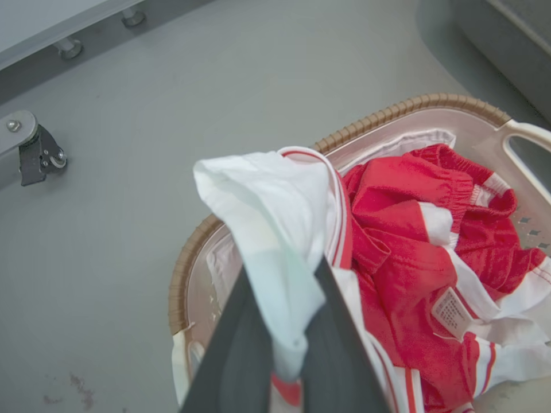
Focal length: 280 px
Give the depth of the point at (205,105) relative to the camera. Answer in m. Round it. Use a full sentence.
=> The range from the camera to the point at (205,105) is 0.40 m.
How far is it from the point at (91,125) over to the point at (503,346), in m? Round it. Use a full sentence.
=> The direct distance between the point at (91,125) and the point at (503,346) works out to 0.52 m.
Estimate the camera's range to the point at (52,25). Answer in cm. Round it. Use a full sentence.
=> Measured from the camera, the point at (52,25) is 35 cm away.
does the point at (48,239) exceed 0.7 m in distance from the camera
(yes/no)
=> no
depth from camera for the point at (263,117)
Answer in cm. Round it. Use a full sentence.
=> The distance between the lens and the point at (263,117) is 39 cm.
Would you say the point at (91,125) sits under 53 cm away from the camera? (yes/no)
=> yes
